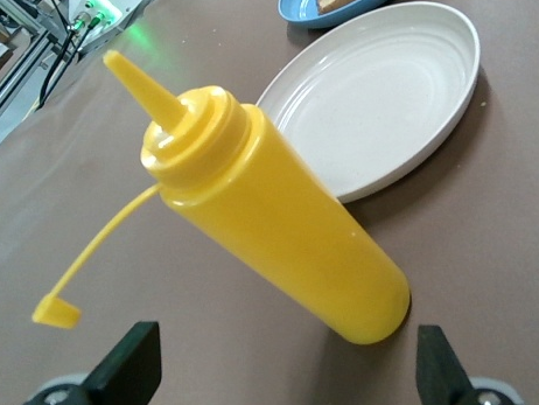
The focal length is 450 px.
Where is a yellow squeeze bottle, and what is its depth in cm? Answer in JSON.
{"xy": [228, 172], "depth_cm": 14.3}
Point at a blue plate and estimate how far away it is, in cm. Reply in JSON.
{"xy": [298, 2], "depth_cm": 52.3}
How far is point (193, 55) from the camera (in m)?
0.642
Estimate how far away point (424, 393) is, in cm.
13.7
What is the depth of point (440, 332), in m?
0.139
